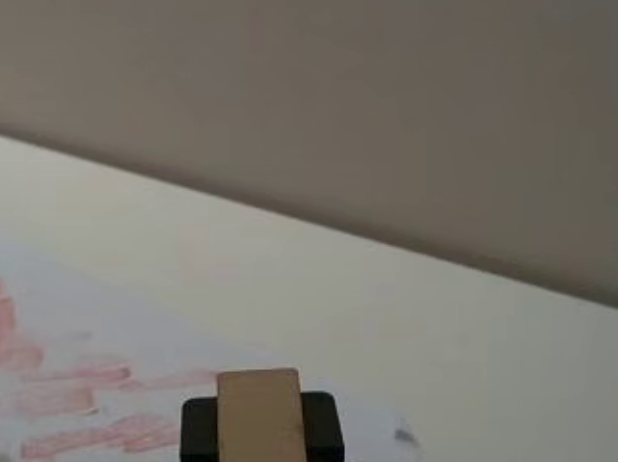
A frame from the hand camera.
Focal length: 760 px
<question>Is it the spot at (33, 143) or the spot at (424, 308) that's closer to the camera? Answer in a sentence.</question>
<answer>Of the two, the spot at (33, 143) and the spot at (424, 308), the one nearest the camera is the spot at (424, 308).</answer>
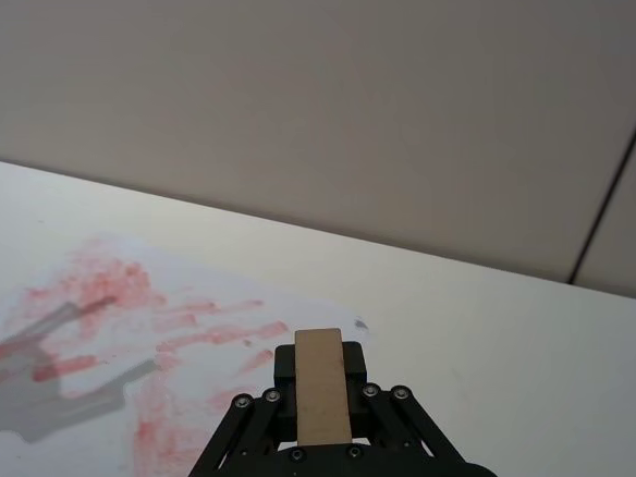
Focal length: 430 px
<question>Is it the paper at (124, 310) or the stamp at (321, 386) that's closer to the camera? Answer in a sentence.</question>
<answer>Of the two, the paper at (124, 310) and the stamp at (321, 386), the one nearest the camera is the stamp.</answer>
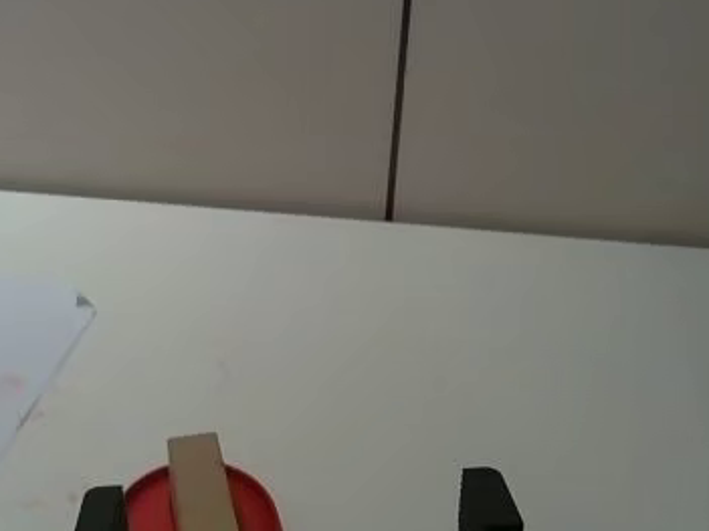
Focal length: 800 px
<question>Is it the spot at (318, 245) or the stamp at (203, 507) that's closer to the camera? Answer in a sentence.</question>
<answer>Of the two, the spot at (318, 245) and the stamp at (203, 507), the one nearest the camera is the stamp at (203, 507).</answer>
